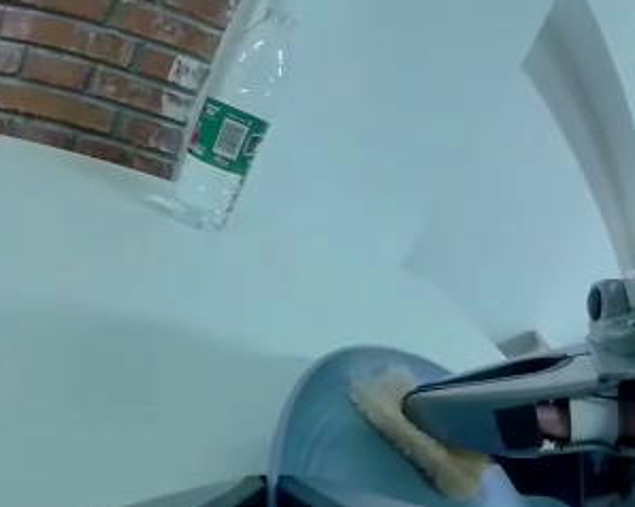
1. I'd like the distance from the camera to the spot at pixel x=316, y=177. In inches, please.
18.9 in
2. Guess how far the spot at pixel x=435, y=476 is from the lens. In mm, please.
144 mm
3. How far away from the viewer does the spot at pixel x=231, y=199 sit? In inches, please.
12.4 in
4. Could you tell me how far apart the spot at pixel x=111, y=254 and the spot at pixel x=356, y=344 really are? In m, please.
0.208 m
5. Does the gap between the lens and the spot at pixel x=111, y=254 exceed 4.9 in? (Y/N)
Y
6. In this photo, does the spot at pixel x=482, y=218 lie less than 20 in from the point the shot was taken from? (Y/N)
N
